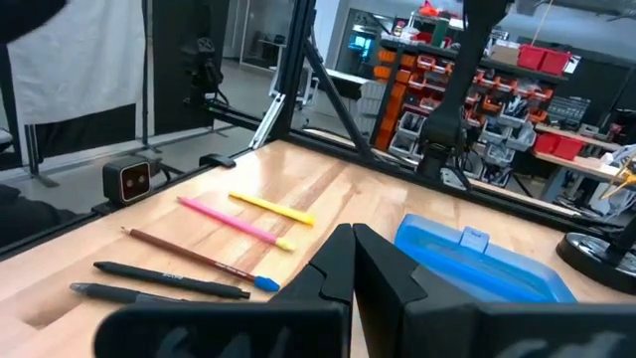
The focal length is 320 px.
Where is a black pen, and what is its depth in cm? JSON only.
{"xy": [226, 291], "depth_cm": 29.5}
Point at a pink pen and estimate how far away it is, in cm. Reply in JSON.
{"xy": [193, 204], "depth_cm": 42.4}
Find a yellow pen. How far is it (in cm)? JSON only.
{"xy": [305, 218], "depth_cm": 45.2}
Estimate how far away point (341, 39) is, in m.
4.471
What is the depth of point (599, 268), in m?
0.478
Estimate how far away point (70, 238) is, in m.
0.322
